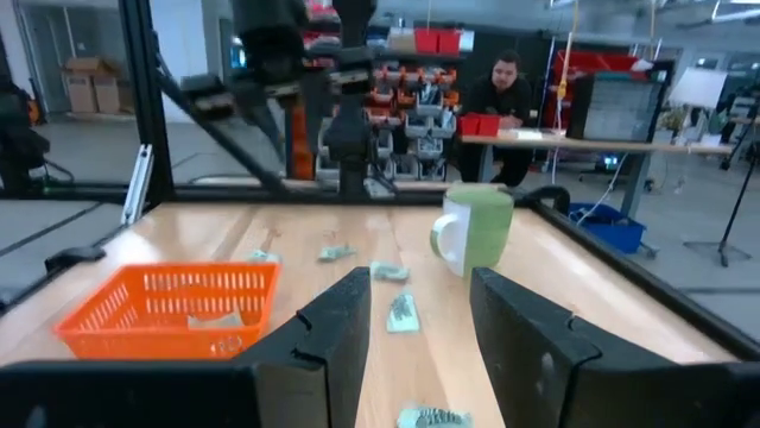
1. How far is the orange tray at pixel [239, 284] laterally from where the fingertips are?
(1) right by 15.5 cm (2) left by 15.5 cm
2
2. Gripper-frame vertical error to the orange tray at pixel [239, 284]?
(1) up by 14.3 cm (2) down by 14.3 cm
2
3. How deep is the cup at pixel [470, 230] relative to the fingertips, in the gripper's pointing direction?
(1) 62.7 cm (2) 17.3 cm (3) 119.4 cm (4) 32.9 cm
4
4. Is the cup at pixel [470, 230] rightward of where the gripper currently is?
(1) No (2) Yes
2
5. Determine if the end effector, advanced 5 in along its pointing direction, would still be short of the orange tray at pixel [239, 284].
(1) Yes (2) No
1
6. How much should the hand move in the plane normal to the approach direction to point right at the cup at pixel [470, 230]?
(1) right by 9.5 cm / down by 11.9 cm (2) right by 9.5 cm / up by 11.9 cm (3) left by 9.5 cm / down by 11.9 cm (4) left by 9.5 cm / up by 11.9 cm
1
